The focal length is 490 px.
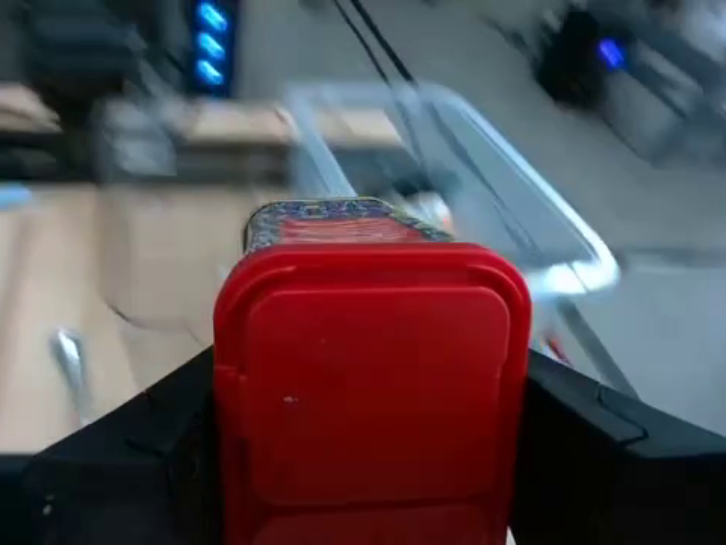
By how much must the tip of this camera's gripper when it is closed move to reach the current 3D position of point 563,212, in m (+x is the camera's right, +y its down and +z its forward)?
(0.154, -0.064, 0.288)

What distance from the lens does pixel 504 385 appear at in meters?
0.08

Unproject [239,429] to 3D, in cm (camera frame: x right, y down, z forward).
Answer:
(-1.8, 2.3, 7.1)

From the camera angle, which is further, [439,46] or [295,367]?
[439,46]

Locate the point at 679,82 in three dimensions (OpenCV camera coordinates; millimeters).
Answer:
(1856, -1118, 3035)

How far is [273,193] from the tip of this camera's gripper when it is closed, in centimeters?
46.6

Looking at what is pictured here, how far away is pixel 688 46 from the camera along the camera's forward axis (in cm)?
278.9

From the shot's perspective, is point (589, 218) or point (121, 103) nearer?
point (121, 103)

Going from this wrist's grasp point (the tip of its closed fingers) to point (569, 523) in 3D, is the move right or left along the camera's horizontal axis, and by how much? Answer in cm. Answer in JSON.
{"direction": "right", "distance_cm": 2.8}

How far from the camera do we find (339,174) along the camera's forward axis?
0.36 m

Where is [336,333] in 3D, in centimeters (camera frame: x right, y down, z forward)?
(-0.4, 0.9, 7.0)

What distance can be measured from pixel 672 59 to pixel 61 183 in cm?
329.3

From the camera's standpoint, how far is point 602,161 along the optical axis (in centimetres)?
284.4

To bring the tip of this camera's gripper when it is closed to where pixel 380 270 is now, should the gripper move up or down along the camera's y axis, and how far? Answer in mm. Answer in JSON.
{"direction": "up", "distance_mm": 18}

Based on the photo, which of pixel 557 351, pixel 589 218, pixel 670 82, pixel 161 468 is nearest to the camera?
pixel 161 468

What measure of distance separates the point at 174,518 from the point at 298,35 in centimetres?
332.2

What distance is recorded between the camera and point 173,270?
0.44 metres

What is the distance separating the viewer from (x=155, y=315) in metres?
0.40

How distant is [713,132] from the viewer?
306.7 cm

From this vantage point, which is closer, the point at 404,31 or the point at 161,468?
the point at 161,468

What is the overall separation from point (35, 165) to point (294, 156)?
0.27 metres

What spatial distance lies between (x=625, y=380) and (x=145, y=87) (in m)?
1.74

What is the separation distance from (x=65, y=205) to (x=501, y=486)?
0.50 metres

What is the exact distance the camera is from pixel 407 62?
3.15m

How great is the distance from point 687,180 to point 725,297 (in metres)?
1.00

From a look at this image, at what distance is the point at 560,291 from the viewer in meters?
0.34

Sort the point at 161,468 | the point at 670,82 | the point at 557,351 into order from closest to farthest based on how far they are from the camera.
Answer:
1. the point at 161,468
2. the point at 557,351
3. the point at 670,82
